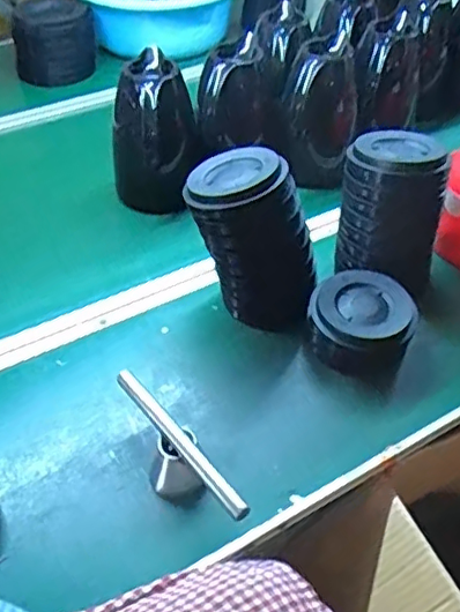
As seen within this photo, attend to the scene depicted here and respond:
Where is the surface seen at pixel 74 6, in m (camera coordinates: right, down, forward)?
(-0.292, -0.563, 1.227)

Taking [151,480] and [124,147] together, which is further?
[124,147]

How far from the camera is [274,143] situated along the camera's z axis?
3.392 feet

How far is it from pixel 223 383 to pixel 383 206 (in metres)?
0.299

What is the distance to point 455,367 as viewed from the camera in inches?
31.34

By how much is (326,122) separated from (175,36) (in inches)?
17.87

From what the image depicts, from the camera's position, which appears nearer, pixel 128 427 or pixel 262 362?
pixel 128 427

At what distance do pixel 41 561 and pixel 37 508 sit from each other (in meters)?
0.056

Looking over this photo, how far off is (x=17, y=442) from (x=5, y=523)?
103 mm

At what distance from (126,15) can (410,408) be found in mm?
911

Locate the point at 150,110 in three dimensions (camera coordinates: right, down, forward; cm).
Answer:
(-10.9, -26.8, 89.2)

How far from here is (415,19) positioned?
3.620 feet

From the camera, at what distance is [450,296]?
2.850 feet

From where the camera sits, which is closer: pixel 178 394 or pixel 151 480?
pixel 151 480

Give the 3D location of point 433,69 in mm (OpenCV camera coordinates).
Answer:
(365, -423, 1182)

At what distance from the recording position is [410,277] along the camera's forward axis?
85.9cm

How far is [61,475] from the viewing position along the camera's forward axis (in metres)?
0.653

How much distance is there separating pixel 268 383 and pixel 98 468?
0.220m

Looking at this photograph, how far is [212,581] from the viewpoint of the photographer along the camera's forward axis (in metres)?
0.536

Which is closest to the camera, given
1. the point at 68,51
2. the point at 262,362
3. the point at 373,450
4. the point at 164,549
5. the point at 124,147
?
the point at 164,549

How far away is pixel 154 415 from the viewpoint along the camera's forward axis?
2.126 ft

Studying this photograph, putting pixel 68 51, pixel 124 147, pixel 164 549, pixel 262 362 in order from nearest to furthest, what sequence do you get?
pixel 164 549
pixel 262 362
pixel 124 147
pixel 68 51

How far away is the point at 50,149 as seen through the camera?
3.616 feet
